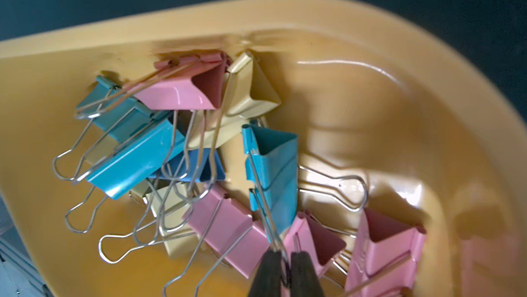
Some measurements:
the teal binder clip at (271, 146) width (real): 2.4 centimeters.
